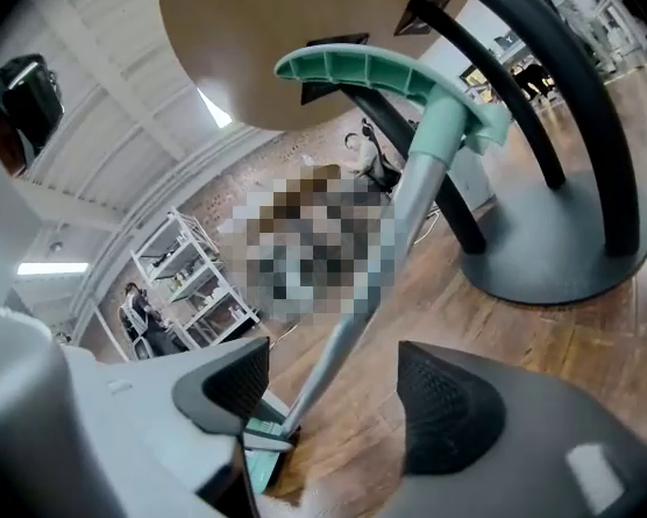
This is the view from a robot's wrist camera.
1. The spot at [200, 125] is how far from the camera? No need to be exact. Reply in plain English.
Measured from the camera, the spot at [200, 125] is 190 centimetres away.
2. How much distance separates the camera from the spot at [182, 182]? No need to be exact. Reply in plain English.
The photo places the spot at [182, 182] at a depth of 221 centimetres.
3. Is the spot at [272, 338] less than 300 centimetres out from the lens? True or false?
True
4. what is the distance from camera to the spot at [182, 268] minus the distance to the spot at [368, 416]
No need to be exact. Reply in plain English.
The camera's distance to the spot at [182, 268] is greater than its distance to the spot at [368, 416] by 211 centimetres.
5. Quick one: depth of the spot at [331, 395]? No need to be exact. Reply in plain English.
The depth of the spot at [331, 395] is 38 centimetres.
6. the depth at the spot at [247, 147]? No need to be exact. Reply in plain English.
In this image, the depth of the spot at [247, 147] is roughly 253 centimetres.
